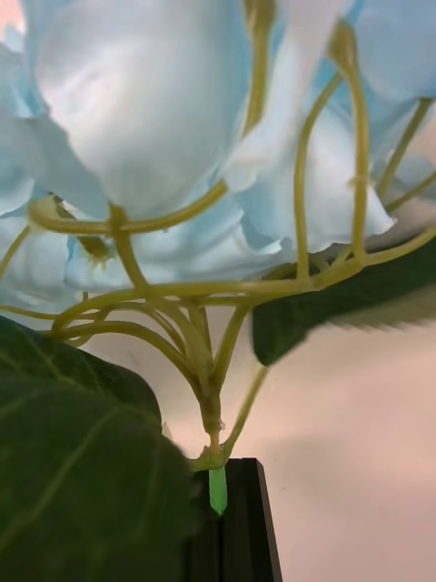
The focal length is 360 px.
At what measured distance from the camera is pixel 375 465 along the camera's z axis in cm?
13.0

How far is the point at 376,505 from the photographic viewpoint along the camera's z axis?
132 mm

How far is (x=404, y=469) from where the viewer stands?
0.128 metres

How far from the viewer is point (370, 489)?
0.434 ft

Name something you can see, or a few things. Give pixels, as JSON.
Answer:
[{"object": "petals", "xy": [136, 110]}]

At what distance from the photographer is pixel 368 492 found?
0.132 meters

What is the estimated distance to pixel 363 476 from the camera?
0.132 m
